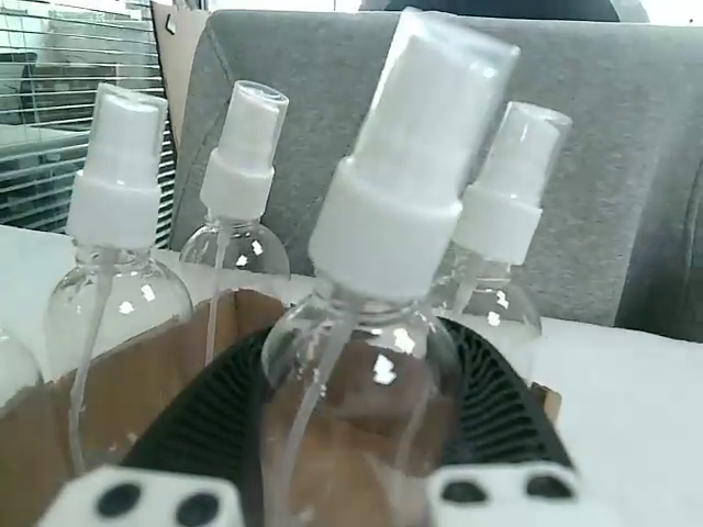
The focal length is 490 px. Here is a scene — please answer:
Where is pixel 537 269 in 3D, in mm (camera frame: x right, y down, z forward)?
(135, 4, 377)

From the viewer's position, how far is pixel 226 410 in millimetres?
97

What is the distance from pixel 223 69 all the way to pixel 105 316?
316 mm

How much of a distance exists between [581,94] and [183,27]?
105.7 cm

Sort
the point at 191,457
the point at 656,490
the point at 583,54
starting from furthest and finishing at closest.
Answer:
the point at 583,54, the point at 656,490, the point at 191,457

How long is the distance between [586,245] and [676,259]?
2.85 inches

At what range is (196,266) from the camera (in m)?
0.190

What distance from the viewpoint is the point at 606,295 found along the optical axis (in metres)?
0.380

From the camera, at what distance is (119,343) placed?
154mm

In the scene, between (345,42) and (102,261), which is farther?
(345,42)

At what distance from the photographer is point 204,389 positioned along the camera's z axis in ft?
0.321

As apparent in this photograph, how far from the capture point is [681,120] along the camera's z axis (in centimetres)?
33.5

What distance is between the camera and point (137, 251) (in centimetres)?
15.0

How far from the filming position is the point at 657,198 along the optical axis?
358 millimetres

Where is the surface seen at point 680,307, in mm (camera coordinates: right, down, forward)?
(250, 35, 389)

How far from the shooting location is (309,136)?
0.400 meters

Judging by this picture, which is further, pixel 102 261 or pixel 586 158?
pixel 586 158

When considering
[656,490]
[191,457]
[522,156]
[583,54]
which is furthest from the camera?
[583,54]

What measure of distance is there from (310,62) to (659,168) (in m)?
0.265

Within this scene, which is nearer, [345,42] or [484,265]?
[484,265]

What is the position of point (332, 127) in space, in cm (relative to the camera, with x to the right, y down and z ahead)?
(-2.2, -10.7, 39.0)

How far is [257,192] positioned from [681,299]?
0.356 m

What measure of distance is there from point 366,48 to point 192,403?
0.326 meters
